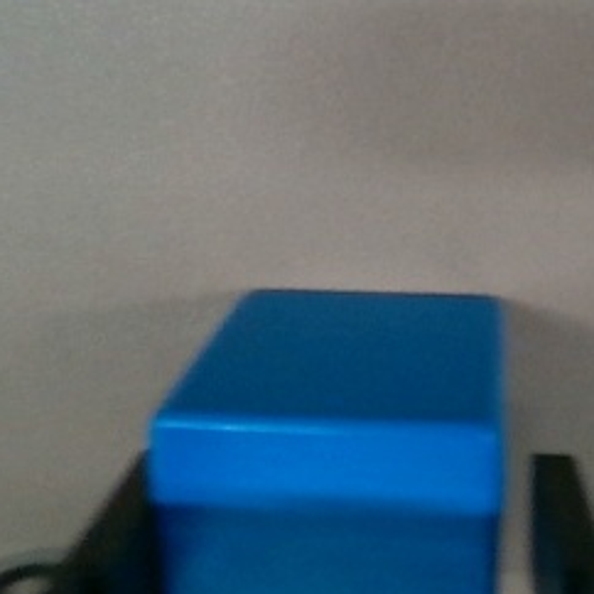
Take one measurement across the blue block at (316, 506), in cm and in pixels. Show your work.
Physical size: about 4.8 cm
Edges: (151, 500), (501, 514)
Apparent size = sqrt((501 - 151)^2 + (514 - 500)^2) = 350 px
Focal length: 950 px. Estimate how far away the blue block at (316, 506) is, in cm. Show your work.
Distance = focal length * physical size / apparent size = 950 * 4.8 / 350 = 13.0 cm
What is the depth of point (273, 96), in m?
0.16
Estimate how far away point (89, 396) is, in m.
0.18
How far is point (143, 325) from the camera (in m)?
0.17
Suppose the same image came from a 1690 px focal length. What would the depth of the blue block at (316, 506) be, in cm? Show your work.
Distance = focal length * physical size / apparent size = 1690 * 4.8 / 350 = 23.2 cm
